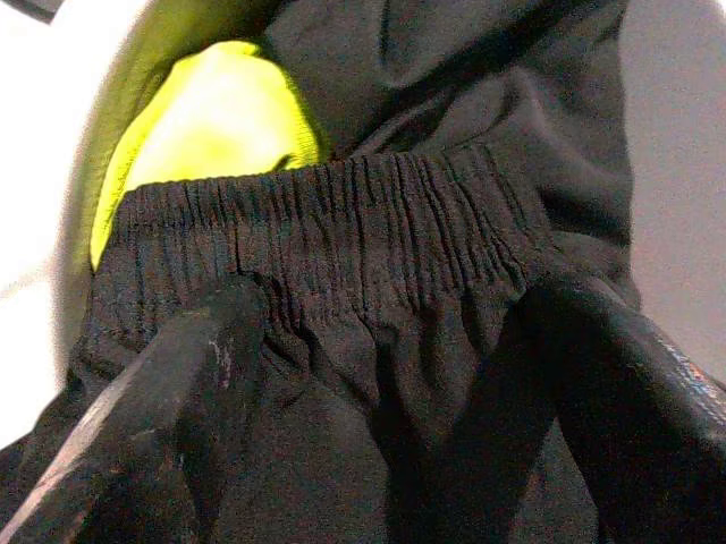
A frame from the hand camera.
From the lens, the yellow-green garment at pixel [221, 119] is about 0.119 m away.
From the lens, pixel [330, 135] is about 0.123 m away.
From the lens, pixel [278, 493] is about 0.098 m away.
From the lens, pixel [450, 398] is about 0.099 m away.
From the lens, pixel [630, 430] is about 0.065 m away.
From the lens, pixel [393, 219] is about 0.108 m away.
